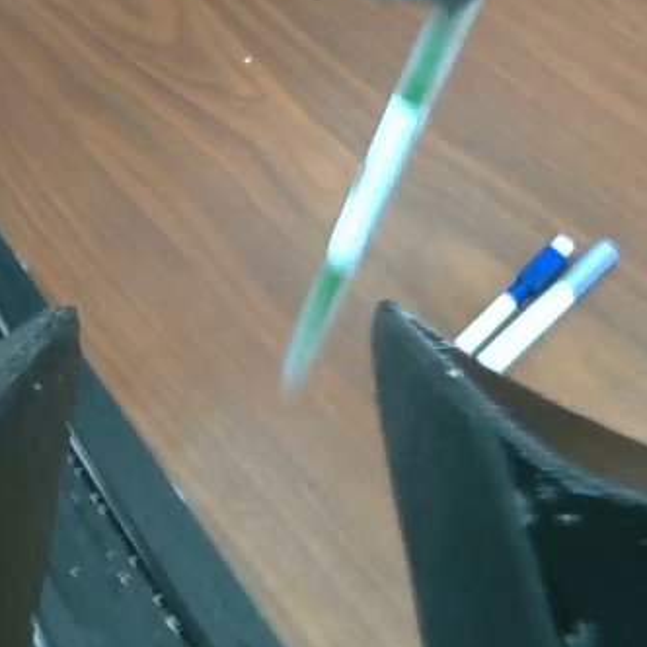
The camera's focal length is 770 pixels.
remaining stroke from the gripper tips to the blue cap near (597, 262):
0.139m
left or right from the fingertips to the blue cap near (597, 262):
Right
